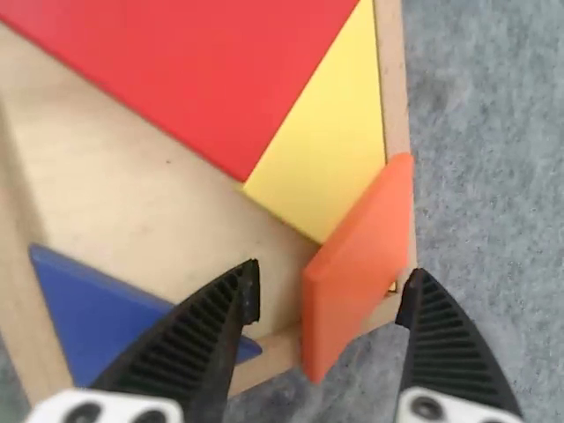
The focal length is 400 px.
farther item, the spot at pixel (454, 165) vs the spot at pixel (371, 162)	the spot at pixel (454, 165)
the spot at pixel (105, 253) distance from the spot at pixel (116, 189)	17 mm
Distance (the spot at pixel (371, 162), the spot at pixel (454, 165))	57 mm
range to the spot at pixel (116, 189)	107 mm
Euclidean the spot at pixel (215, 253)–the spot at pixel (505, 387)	80 mm
